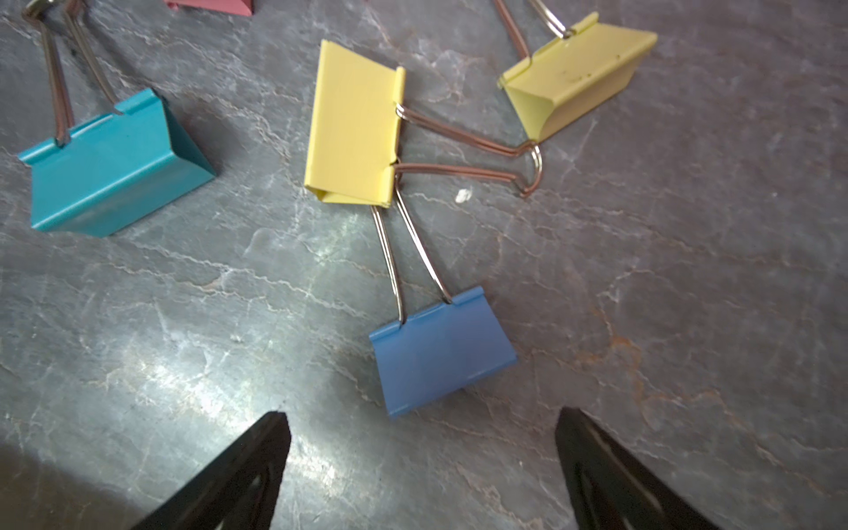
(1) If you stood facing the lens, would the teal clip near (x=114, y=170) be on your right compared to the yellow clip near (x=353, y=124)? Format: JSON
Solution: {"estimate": "yes"}
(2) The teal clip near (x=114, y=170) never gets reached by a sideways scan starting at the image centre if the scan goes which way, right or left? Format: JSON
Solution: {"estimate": "right"}
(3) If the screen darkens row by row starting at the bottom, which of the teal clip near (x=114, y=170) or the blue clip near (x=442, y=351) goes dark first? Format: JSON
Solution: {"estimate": "the blue clip"}
